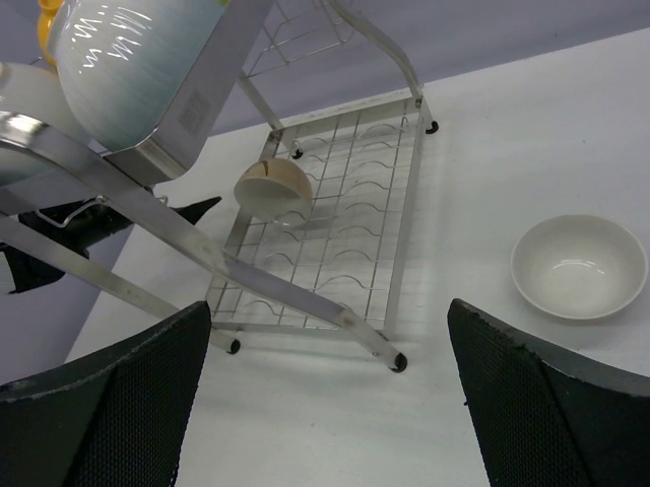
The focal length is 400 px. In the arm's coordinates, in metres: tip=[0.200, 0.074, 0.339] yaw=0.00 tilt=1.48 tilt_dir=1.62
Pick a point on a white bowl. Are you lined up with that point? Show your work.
White bowl: pixel (579, 266)
Spot straight below the gripper: (486, 435)
Error right in the image ≈ 0.130 m
Error up in the image ≈ 0.158 m
Image right, in the arm's axes = (cos(yaw), sin(yaw)) = (cos(0.00), sin(0.00)) = (1.000, 0.000)
Image up, in the arm's axes = (-sin(yaw), cos(yaw)) = (0.000, 1.000)
Move = error right · image right + error up · image up = 0.130 · (1.000, 0.000) + 0.158 · (0.000, 1.000) = (0.130, 0.158) m
Goal = tip + move = (0.200, 0.074) + (0.130, 0.158) = (0.330, 0.232) m
Length of the move = √(0.130² + 0.158²) = 0.205 m
Lined up (within 0.02 m)? 0.205 ≥ 0.02, so no
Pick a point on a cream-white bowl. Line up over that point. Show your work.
Cream-white bowl: pixel (30, 88)
Spot straight below the gripper: (486, 435)
Error right in the image ≈ -0.232 m
Error up in the image ≈ 0.207 m
Image right, in the arm's axes = (cos(yaw), sin(yaw)) = (cos(0.00), sin(0.00)) = (1.000, 0.000)
Image up, in the arm's axes = (-sin(yaw), cos(yaw)) = (0.000, 1.000)
Move = error right · image right + error up · image up = -0.232 · (1.000, 0.000) + 0.207 · (0.000, 1.000) = (-0.232, 0.207) m
Goal = tip + move = (0.200, 0.074) + (-0.232, 0.207) = (-0.032, 0.281) m
Length of the move = √((-0.232)² + 0.207²) = 0.311 m
Lined up before the move (within 0.02 m)? 0.311 ≥ 0.02, so no
